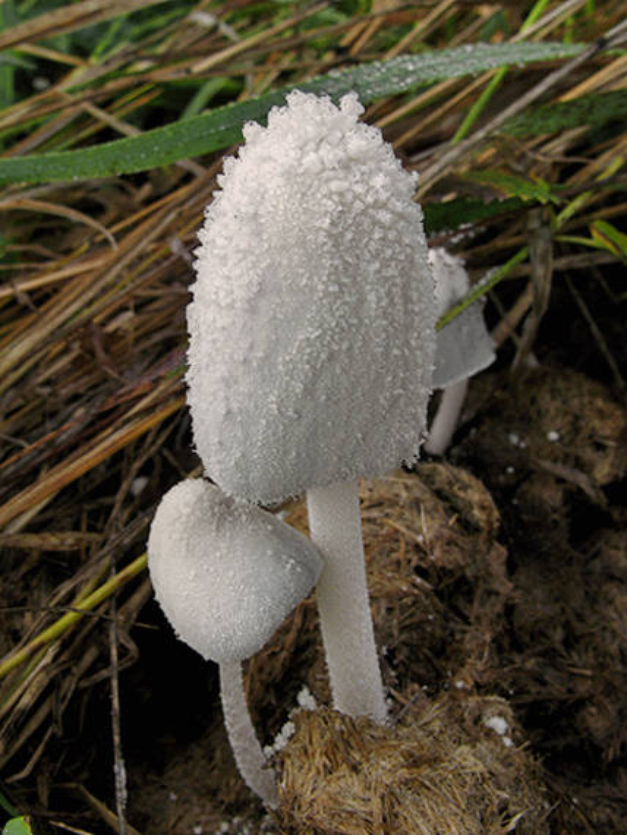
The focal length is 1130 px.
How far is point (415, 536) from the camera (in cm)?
17.9
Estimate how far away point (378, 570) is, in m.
0.177
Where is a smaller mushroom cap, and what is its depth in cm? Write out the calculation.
Pixel: (226, 570)
Edges: (166, 494), (274, 630)
Size in the image = sqrt((274 - 166)^2 + (630 - 494)^2) = 174 px
Real size ≈ 2.1 cm
Depth = focal length * real size / size in the image = 1130 * 2.1 / 174 = 13.6 cm
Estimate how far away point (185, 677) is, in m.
0.192
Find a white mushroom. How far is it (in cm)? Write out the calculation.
Pixel: (315, 343)
Edges: (302, 93), (337, 708)
Size in the image = sqrt((337 - 302)^2 + (708 - 93)^2) = 616 px
Real size ≈ 6.4 cm
Depth = focal length * real size / size in the image = 1130 * 6.4 / 616 = 11.7 cm
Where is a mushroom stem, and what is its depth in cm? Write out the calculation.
Pixel: (344, 602)
Edges: (330, 485), (359, 714)
Size in the image = sqrt((359 - 330)^2 + (714 - 485)^2) = 231 px
Real size ≈ 3.0 cm
Depth = focal length * real size / size in the image = 1130 * 3.0 / 231 = 14.7 cm
